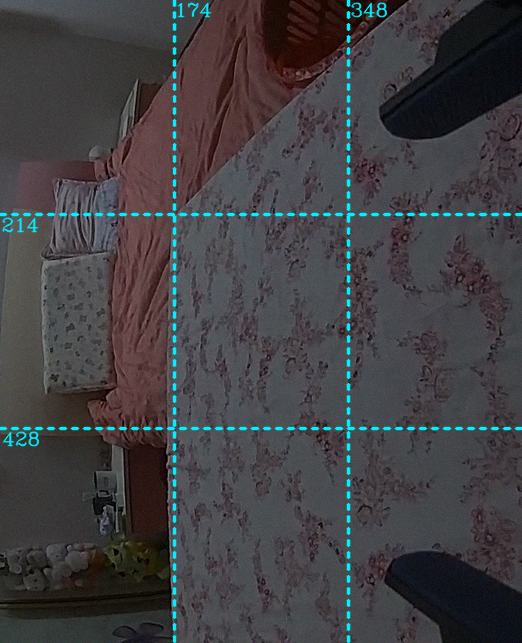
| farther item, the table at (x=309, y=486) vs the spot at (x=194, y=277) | The spot at (x=194, y=277). |
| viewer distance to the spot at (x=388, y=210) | 315 mm. |
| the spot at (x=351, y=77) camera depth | 353 mm. |
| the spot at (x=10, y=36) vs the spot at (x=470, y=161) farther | The spot at (x=10, y=36). |
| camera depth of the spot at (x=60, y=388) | 2186 mm. |
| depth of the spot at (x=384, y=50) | 318 mm. |
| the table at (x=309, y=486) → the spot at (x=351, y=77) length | 316 mm. |
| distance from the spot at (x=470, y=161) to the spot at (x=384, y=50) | 127 mm. |
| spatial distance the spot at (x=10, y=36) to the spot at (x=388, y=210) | 3419 mm. |
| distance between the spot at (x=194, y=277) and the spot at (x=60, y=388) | 1811 mm. |
